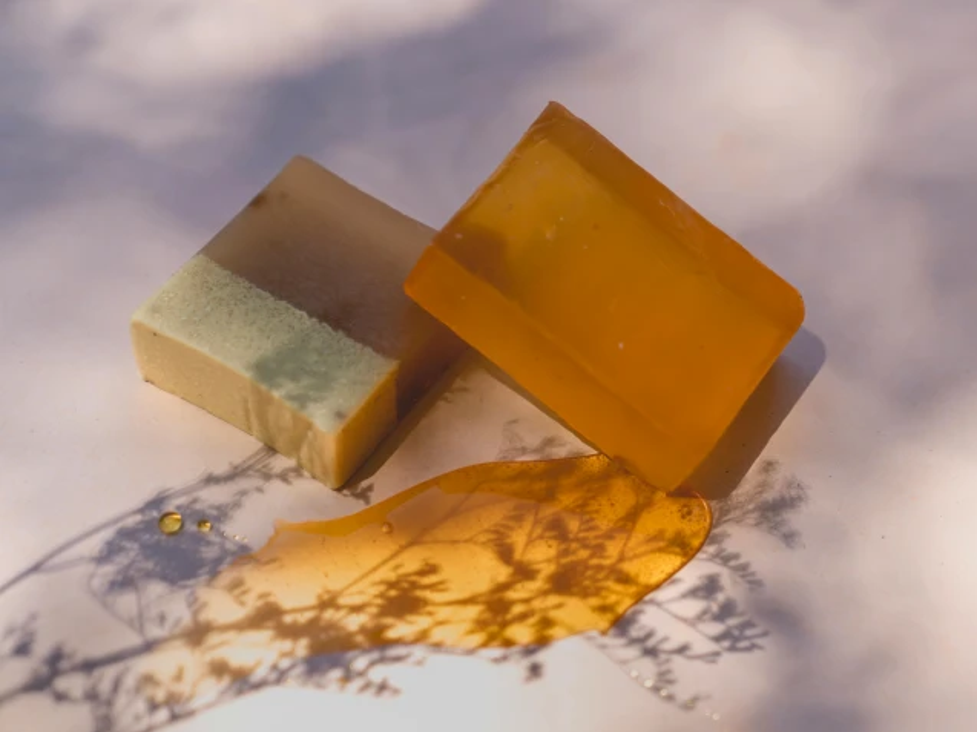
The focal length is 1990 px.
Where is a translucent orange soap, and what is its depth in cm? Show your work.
Position in the image: (608, 300)
Edges: (476, 192), (740, 404)
Span in pixels = sqrt((740 - 476)^2 + (404 - 192)^2) = 339 px
Real span ≈ 7.5 cm
Distance = focal length * real span / span in pixels = 1990 * 7.5 / 339 = 44.0 cm
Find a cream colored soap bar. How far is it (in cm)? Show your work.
Position in the image: (301, 324)
Edges: (141, 373), (430, 238)
Span in pixels = sqrt((430 - 141)^2 + (373 - 238)^2) = 319 px
Real span ≈ 7.2 cm
Distance = focal length * real span / span in pixels = 1990 * 7.2 / 319 = 44.9 cm
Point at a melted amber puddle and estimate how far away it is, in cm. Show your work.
Position in the image: (447, 570)
Edges: (161, 648), (709, 510)
Span in pixels = sqrt((709 - 161)^2 + (648 - 510)^2) = 565 px
Real span ≈ 12.6 cm
Distance = focal length * real span / span in pixels = 1990 * 12.6 / 565 = 44.4 cm
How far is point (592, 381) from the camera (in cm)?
43.5
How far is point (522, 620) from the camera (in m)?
0.437
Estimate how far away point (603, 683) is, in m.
0.430
